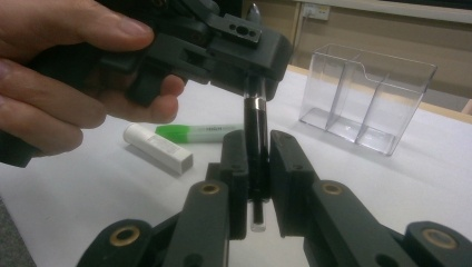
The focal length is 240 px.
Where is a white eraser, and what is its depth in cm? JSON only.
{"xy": [170, 155], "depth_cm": 25.0}
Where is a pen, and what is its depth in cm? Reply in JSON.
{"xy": [180, 134], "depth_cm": 29.7}
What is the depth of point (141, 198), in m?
0.23
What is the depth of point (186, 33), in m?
0.12
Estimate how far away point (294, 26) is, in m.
1.72
